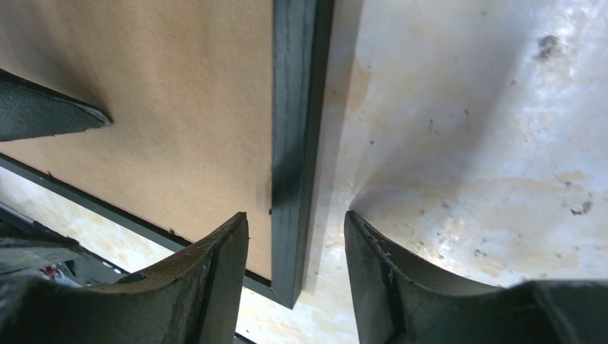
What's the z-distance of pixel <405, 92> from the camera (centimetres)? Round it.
Roughly 11 cm.
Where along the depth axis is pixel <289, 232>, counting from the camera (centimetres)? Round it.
Roughly 16 cm.
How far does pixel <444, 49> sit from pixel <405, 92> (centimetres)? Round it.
Roughly 2 cm.
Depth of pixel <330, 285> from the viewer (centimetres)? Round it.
Roughly 19 cm.
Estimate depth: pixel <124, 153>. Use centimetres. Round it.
Roughly 19 cm.
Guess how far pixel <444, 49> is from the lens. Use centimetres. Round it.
Roughly 9 cm.
